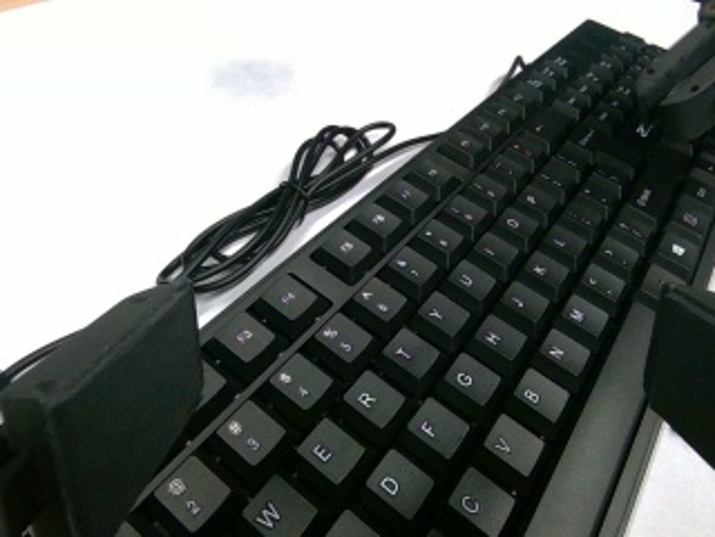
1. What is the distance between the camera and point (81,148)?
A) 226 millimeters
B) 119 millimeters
A)
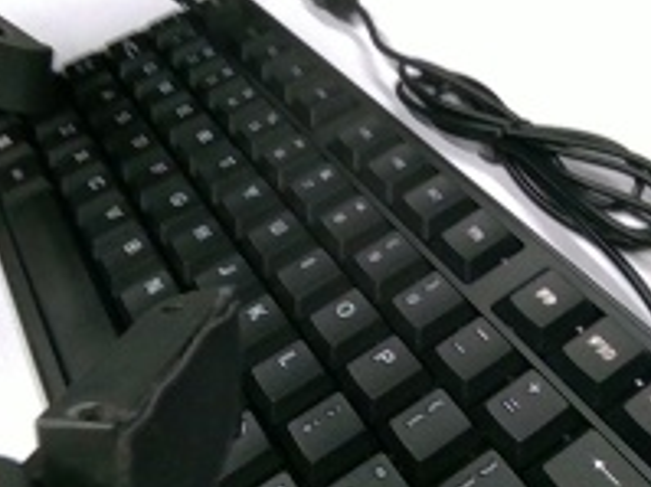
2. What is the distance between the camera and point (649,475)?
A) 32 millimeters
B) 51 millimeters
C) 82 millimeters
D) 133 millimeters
D)
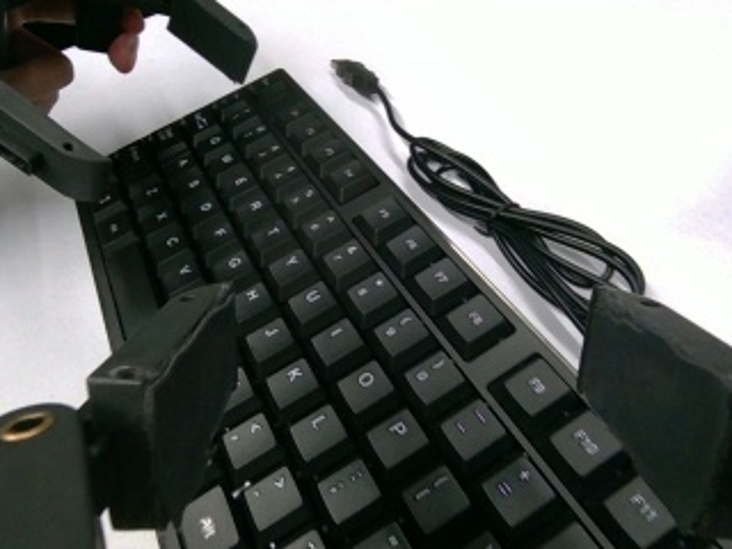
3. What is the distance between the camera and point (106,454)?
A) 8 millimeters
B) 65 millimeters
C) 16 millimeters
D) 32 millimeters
B)
